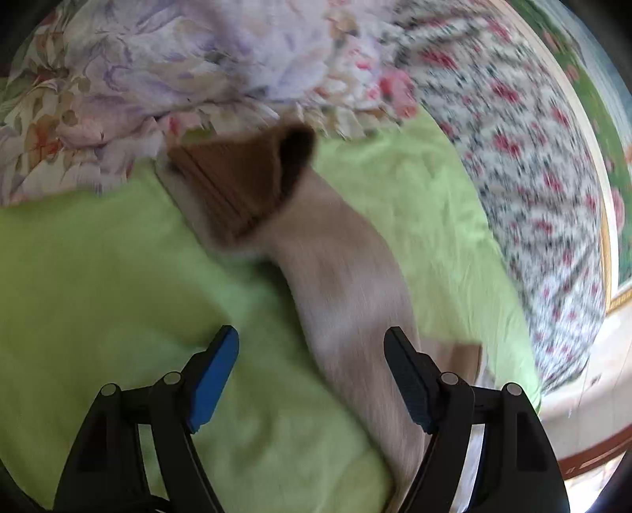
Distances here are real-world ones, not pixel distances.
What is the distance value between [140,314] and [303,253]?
3.66 inches

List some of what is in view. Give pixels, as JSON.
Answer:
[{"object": "pale flowered blanket", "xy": [158, 67]}]

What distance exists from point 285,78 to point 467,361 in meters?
0.35

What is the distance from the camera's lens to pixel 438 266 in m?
0.32

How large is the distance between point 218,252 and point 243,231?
1.9 cm

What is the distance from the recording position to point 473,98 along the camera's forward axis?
0.859 ft

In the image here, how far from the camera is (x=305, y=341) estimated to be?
130mm

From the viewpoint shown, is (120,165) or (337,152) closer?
(120,165)

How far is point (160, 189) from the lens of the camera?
0.12 meters

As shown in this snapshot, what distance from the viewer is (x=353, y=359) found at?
0.456ft

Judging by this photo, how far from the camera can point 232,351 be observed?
0.341 feet

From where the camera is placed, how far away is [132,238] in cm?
10.8

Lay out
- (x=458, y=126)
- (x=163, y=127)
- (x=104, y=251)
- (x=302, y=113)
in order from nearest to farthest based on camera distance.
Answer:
(x=104, y=251)
(x=163, y=127)
(x=302, y=113)
(x=458, y=126)

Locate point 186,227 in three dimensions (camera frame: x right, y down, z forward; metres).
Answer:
(-0.073, -0.021, 0.126)

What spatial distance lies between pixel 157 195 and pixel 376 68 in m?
0.32

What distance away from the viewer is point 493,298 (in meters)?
0.40

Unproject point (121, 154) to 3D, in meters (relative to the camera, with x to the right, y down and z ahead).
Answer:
(-0.115, -0.066, 0.102)

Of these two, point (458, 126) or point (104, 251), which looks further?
point (458, 126)
